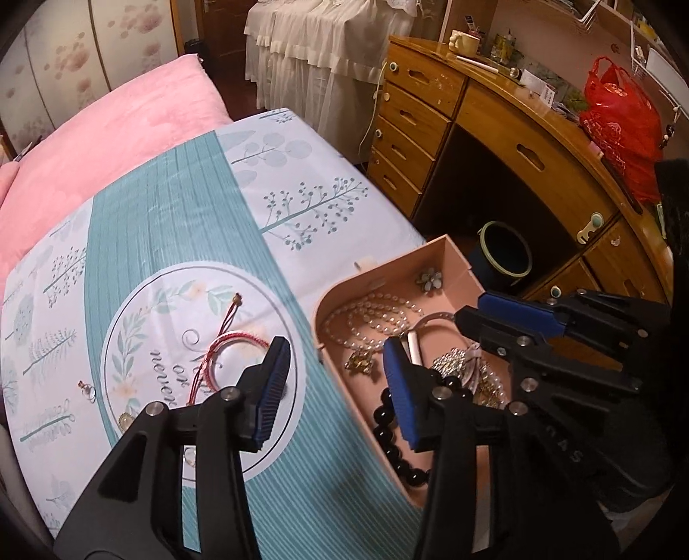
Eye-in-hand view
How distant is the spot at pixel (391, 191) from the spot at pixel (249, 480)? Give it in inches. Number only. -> 43.1
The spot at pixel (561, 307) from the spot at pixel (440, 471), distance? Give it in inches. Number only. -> 4.7
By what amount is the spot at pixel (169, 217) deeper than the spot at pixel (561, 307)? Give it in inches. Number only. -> 5.9
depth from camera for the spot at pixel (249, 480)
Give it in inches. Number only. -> 5.7
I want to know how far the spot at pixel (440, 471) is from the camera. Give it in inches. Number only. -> 1.9
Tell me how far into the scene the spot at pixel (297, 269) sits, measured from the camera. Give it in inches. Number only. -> 9.3
